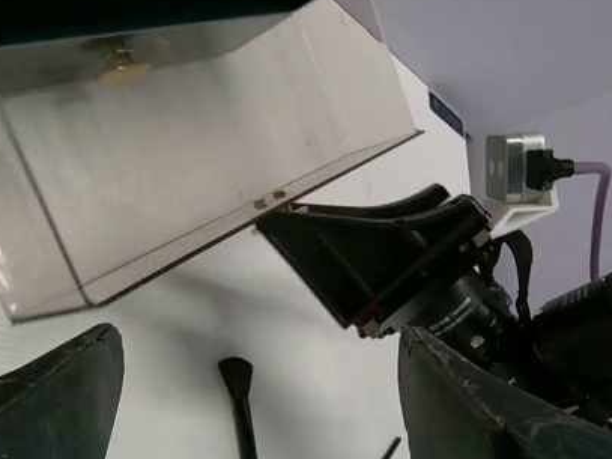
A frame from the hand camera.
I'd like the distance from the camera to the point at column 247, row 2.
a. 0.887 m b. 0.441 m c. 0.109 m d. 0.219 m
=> b
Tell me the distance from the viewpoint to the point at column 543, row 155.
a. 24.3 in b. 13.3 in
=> b
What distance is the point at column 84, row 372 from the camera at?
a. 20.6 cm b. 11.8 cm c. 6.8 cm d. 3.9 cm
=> b
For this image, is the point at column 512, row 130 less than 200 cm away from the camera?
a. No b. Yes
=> b
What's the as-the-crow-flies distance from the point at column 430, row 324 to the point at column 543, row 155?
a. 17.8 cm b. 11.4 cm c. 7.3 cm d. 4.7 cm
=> b
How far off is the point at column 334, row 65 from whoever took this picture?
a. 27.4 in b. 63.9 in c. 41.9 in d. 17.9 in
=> a
